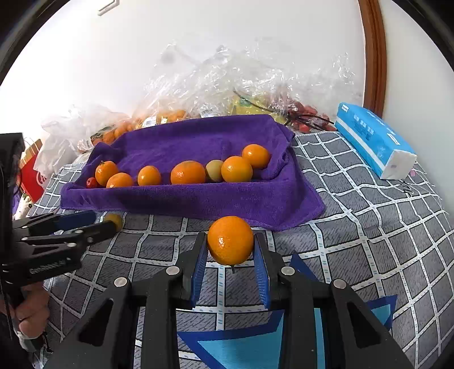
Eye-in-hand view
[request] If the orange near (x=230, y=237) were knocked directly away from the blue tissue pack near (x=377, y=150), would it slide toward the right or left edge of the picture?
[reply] left
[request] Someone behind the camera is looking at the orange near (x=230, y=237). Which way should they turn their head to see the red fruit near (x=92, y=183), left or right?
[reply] left
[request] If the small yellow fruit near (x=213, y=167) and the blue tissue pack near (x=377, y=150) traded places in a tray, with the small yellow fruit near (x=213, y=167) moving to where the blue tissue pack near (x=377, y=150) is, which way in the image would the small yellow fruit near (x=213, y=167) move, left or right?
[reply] right
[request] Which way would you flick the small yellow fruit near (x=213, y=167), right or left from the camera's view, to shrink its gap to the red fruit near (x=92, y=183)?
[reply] left
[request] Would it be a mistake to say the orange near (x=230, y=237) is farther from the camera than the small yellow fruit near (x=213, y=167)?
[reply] yes
